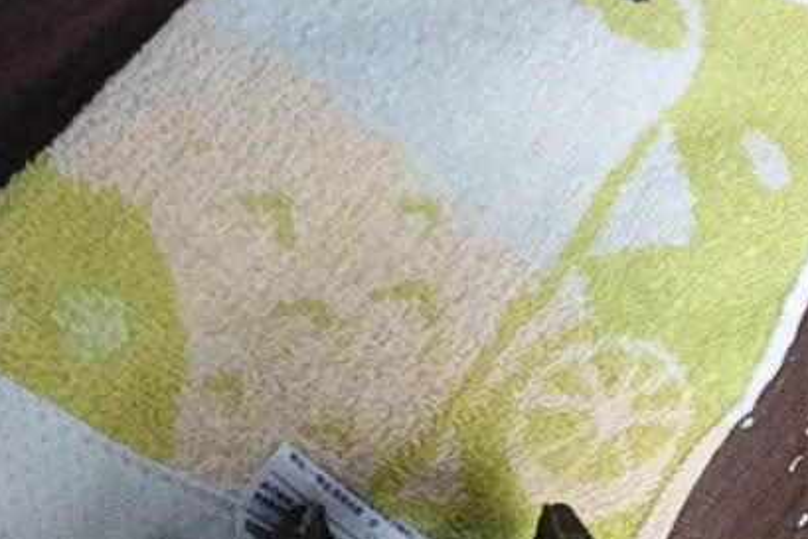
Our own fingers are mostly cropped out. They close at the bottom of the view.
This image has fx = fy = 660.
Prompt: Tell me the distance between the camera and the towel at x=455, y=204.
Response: About 4.1 inches

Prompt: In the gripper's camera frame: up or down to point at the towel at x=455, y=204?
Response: Up

